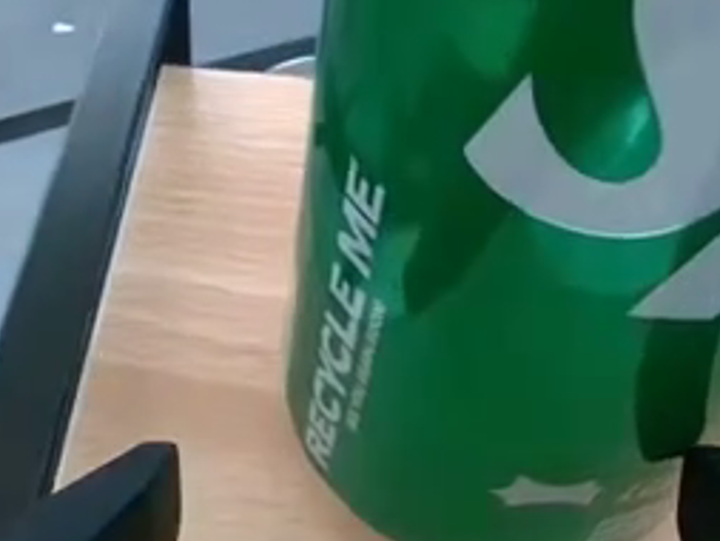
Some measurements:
Input: When you look at this picture and think about how far things are from the camera, which would you say is nearer, the can at pixel column 618, row 177 or the light-wood board at pixel column 220, row 434?
Output: the can
Input: Need depth of the spot at column 470, row 522 from the camera. Use inches. Write numbers in words.
Output: five inches
Input: Give the depth of the spot at column 340, row 328 relative to the camera. Use inches. Write numbers in words.
Output: four inches
Input: How far do you reckon the light-wood board at pixel column 220, row 434 is from the can at pixel column 618, row 177? Use inches. Write numbers in words.
Output: four inches
Input: What's the distance to the spot at column 61, row 425 from the camera position? Use inches. Write numbers in words.
Output: four inches
Input: What's the distance from my viewpoint to the spot at column 539, row 425? Use inches. Write numbers in words.
Output: four inches
Input: Give me the depth of the spot at column 12, row 260. Use inches. Write numbers in words.
Output: fifty-eight inches
